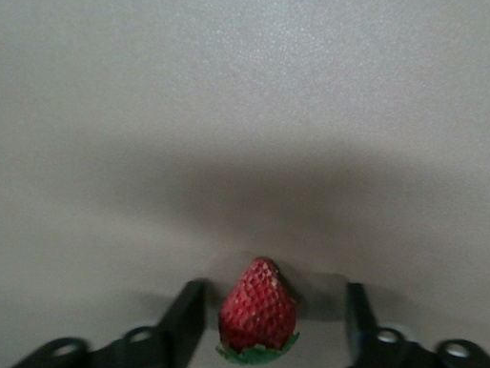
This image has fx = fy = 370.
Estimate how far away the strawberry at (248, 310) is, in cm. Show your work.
Physical size: about 2.8 cm
Endpoints: (219, 310), (295, 310)
Size in the image = 295 - 219 = 76 px
Distance = focal length * physical size / size in the image = 370 * 2.8 / 76 = 13.6 cm
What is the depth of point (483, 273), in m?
0.151
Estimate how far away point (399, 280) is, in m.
0.152
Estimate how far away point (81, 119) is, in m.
0.144
